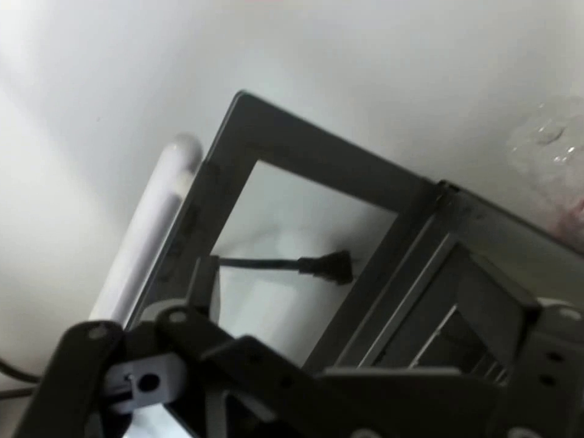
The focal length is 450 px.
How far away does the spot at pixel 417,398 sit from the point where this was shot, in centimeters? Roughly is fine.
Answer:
9 centimeters, roughly.
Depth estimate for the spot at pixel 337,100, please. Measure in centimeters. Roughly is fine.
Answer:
It's 31 centimeters away.
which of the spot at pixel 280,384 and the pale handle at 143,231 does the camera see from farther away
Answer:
The pale handle at 143,231, it's more distant.
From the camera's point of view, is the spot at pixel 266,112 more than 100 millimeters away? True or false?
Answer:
true
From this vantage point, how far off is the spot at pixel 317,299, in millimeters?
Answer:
Depth: 360 millimeters.
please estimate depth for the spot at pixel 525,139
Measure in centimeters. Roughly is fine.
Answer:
I'd estimate 32 centimeters.
